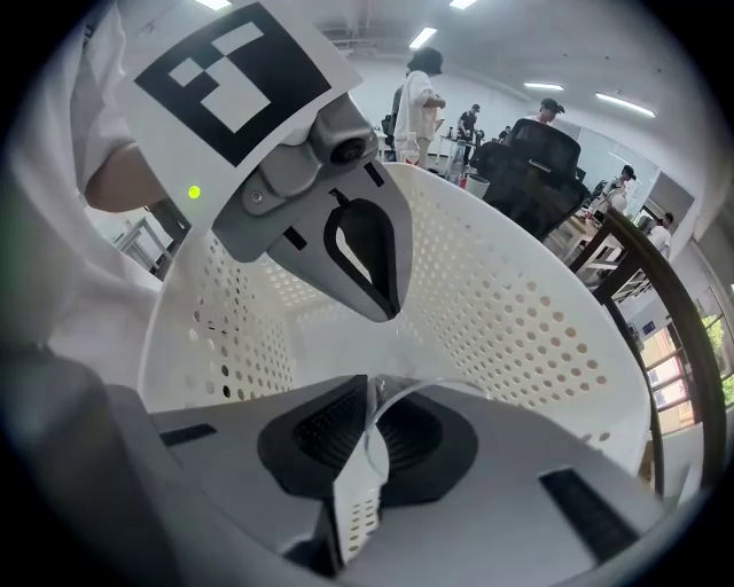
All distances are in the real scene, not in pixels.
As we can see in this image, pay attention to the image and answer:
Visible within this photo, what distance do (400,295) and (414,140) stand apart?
2.162 ft

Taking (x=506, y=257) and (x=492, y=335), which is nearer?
(x=506, y=257)

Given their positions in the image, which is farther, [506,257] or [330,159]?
[506,257]

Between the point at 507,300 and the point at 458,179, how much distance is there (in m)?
0.628

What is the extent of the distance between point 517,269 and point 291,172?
0.175 m

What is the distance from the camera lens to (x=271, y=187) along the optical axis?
0.078 meters

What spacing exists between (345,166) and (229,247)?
0.287 ft

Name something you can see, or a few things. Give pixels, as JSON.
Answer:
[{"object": "clear cup", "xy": [396, 394]}]

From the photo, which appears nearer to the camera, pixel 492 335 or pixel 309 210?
pixel 309 210

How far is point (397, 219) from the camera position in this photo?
0.124 meters

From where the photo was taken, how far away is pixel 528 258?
106mm

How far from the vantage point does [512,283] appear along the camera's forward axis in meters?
0.125

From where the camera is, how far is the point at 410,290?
0.289 m

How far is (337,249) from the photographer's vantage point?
11.6 centimetres

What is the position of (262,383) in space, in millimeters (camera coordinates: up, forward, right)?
(-93, 144, -109)

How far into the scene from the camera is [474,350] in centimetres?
18.6

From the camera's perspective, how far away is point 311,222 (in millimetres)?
105

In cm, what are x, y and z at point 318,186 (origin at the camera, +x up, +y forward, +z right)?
(6.7, 9.9, -3.4)
